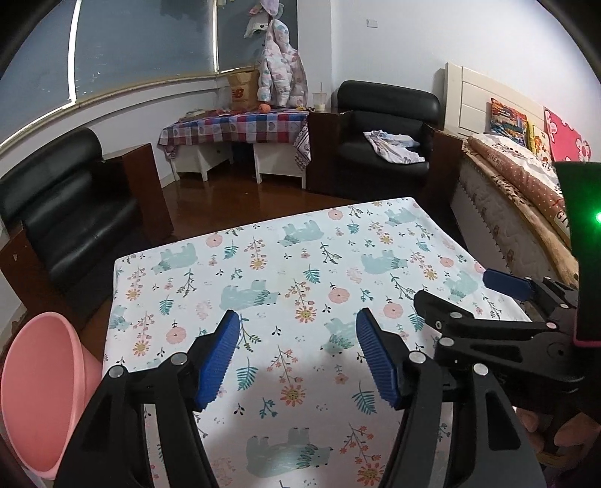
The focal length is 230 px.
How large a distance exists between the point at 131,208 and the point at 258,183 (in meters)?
1.01

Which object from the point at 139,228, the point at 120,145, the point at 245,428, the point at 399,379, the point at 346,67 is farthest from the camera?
the point at 346,67

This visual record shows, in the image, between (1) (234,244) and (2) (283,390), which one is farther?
(1) (234,244)

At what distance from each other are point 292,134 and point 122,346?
4.675ft

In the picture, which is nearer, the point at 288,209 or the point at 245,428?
the point at 245,428

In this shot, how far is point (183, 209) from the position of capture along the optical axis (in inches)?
56.42

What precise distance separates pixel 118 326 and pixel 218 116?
172.0cm

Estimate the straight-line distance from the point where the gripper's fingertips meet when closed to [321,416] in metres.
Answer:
0.10

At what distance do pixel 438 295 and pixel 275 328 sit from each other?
19.4cm

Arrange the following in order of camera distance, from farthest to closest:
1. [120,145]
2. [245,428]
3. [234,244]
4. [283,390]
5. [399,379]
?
[120,145] → [234,244] → [283,390] → [245,428] → [399,379]

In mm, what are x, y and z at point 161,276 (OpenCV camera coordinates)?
(-180, 28, 264)

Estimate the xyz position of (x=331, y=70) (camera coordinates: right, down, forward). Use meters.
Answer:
(0.254, -1.462, 1.396)

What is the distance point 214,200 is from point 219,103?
0.95 metres

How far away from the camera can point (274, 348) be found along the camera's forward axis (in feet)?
0.67

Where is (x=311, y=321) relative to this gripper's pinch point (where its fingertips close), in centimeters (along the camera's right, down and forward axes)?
(1.2, 3.2, 9.4)

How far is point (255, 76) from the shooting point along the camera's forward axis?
137.5cm

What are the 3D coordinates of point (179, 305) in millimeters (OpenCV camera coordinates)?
(-136, 58, 235)

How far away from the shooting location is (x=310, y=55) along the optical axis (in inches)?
52.59

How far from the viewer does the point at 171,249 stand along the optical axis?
292 millimetres

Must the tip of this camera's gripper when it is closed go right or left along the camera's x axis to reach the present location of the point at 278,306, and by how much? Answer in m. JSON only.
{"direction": "left", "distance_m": 0.022}

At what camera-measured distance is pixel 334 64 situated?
1395 millimetres

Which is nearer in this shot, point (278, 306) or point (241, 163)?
point (278, 306)

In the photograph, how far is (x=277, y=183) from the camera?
1.67m

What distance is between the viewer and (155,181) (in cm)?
94.5

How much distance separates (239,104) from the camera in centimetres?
152.9

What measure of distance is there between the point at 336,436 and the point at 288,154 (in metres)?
1.54

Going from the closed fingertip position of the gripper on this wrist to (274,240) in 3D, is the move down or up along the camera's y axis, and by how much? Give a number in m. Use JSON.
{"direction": "up", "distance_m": 0.055}
